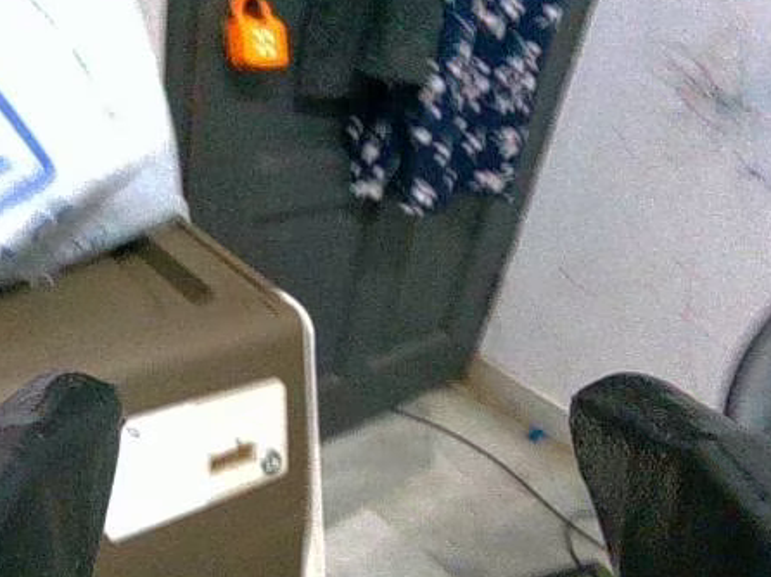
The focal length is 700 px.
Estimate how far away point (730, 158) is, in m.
1.088
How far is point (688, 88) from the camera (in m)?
1.109
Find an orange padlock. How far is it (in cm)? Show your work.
Pixel: (256, 45)
Endpoints: (227, 28), (286, 28)
Apparent size = 286 − 227 = 59 px
Physical size ≈ 6.5 cm
Distance from the camera = focal length × physical size / apparent size = 700 × 6.5 / 59 = 77.1 cm
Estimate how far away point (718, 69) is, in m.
1.074
